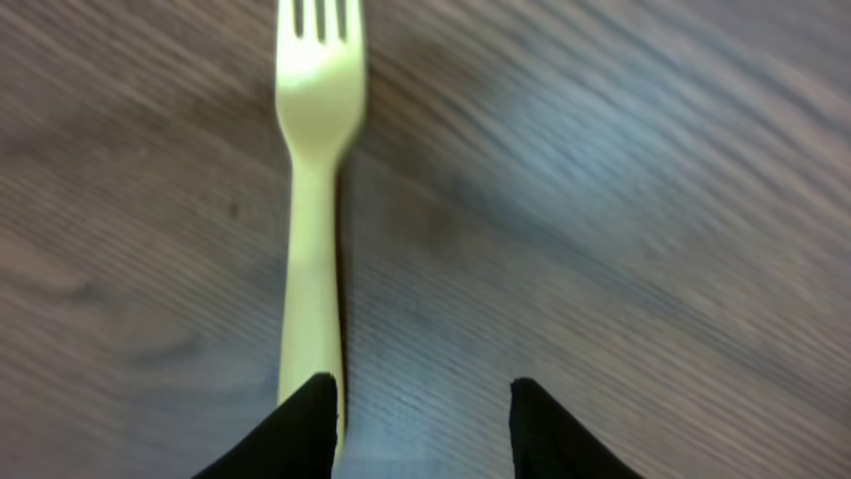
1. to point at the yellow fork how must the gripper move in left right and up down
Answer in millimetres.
30mm left, then 57mm up
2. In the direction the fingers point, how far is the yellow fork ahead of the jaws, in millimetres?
62mm
